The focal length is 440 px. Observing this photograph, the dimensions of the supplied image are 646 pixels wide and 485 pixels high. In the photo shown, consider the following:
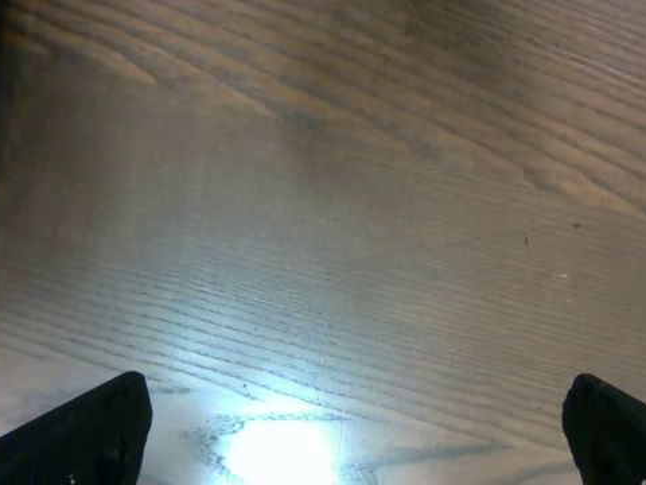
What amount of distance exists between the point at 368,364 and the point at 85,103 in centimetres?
23.9

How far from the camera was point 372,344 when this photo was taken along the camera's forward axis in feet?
0.956

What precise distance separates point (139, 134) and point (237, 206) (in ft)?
0.238

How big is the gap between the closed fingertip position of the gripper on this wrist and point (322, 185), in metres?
0.199

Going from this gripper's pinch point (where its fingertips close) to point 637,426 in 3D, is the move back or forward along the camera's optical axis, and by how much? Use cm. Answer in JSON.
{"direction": "back", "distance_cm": 2.7}

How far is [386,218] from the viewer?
0.933ft

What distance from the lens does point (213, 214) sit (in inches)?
11.00

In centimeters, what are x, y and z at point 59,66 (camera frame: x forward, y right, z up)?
(26.8, -15.5, 10.4)

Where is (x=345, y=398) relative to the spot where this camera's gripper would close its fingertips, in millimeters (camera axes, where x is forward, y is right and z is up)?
(199, 9, -71)

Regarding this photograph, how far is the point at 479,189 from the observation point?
285 mm

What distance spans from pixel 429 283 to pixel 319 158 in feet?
0.361

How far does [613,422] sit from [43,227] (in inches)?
11.88

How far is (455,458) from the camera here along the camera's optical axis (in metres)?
0.301

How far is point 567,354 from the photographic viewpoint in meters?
0.298

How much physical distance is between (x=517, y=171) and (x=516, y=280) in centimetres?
7.4

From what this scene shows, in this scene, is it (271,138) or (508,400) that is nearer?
(271,138)

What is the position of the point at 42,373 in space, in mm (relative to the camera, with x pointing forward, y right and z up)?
(284, -175, -82)

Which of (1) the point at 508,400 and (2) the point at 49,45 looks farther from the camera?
(1) the point at 508,400

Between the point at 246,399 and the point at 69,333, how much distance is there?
118 millimetres

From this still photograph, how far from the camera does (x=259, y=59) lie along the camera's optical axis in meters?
0.272

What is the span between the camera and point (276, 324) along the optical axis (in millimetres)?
287

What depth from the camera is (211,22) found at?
0.269 meters

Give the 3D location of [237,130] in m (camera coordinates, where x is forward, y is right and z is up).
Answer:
(0.275, -0.052, 0.070)

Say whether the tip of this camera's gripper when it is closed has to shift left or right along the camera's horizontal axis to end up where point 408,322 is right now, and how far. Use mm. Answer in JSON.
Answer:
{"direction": "right", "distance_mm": 52}
